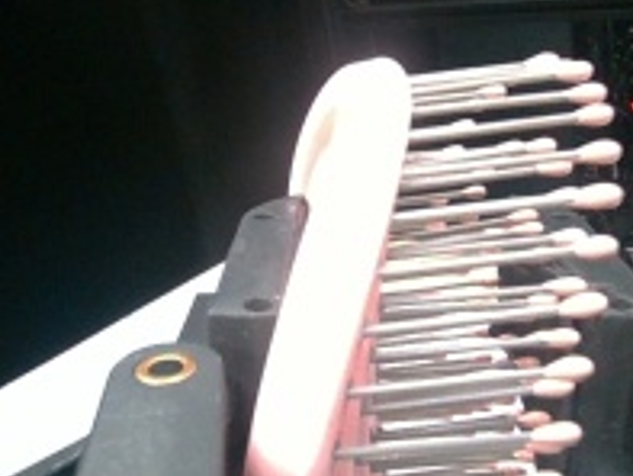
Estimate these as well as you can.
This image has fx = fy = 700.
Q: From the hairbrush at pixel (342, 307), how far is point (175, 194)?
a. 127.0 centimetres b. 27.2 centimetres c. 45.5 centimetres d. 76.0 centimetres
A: a
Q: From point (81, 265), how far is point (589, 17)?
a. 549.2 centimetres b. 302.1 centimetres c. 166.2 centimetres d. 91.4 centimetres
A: d
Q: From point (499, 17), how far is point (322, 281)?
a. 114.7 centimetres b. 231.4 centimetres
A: a
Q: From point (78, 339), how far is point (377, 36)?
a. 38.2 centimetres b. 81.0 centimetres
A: b
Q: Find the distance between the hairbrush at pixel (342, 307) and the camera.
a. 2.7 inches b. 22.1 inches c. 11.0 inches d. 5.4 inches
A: a
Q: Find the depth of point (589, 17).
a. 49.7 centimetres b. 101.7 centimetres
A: b
